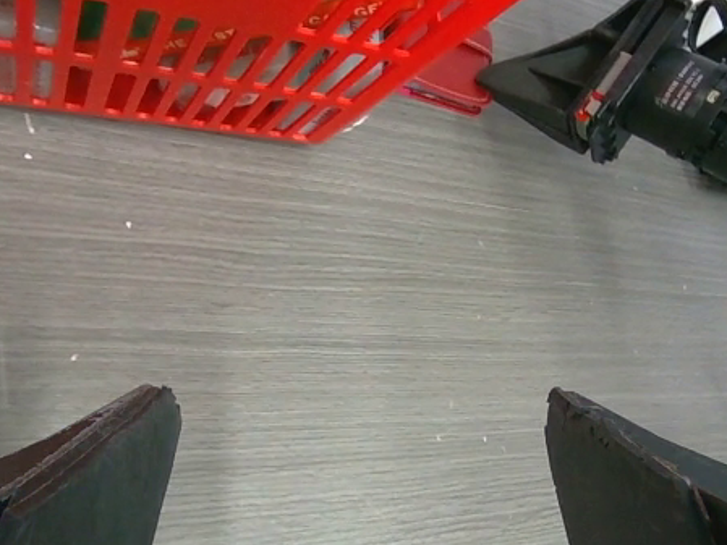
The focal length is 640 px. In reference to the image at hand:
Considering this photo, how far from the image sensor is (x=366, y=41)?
0.270 meters

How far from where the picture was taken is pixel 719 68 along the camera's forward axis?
1.214ft

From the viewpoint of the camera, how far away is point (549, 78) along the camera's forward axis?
42.2cm

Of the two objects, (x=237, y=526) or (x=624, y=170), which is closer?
(x=237, y=526)

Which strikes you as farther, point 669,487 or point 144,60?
point 144,60

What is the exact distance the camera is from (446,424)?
14.75 inches

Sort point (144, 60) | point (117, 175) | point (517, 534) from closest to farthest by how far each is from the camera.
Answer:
point (144, 60), point (117, 175), point (517, 534)

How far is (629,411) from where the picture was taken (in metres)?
0.447

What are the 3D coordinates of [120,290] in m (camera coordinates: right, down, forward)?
(-0.119, 0.009, 0.312)

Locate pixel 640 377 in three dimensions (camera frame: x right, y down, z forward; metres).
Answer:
(0.205, 0.078, 0.462)

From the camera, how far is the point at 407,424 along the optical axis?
1.190ft

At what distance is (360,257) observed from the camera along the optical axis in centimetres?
38.1

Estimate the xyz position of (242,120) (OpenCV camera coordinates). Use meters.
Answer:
(-0.063, -0.078, 0.336)

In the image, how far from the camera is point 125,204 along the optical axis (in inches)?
12.83

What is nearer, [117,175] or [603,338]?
[117,175]

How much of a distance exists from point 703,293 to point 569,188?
0.157 metres

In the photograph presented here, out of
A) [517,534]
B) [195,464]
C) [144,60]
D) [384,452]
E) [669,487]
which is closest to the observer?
[669,487]

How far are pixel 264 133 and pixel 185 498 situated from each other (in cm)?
19.5

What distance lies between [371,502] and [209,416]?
0.100 metres

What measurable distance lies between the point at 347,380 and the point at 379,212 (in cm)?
10.8

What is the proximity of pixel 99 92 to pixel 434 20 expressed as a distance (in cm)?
15.3

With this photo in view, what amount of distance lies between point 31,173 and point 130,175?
0.045 metres

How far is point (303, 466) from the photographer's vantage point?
328 mm
